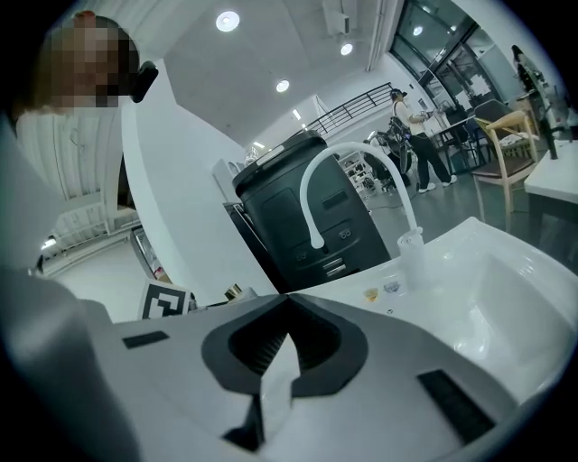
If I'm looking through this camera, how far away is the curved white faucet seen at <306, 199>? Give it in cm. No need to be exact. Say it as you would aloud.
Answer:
twenty-eight centimetres
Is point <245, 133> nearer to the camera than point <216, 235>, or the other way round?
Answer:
point <216, 235>
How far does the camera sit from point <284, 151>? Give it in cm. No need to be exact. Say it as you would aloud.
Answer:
fifty-one centimetres
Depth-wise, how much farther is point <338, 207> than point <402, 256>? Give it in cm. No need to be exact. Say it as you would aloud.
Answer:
thirty-three centimetres
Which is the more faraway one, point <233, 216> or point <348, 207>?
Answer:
point <233, 216>
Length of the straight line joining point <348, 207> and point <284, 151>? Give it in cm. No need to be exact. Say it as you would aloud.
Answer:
thirty-seven centimetres
